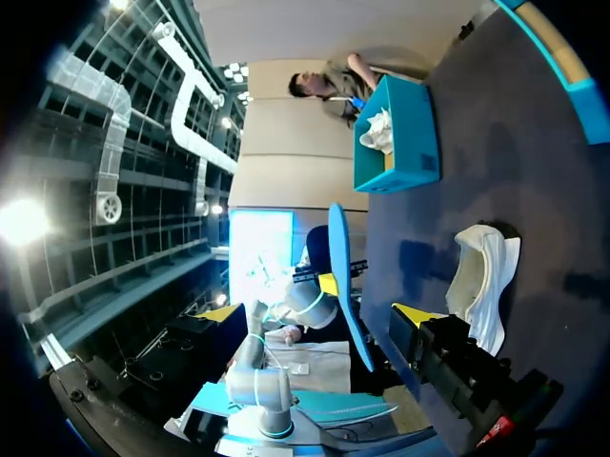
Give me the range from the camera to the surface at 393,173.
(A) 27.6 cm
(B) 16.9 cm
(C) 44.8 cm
C
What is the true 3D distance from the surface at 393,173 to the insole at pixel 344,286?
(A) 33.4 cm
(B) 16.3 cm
A
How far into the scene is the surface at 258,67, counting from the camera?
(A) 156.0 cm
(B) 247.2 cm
A
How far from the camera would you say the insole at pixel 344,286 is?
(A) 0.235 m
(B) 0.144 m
A
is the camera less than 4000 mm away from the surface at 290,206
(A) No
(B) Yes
B
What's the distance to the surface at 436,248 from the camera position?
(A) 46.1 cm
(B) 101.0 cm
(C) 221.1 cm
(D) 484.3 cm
A
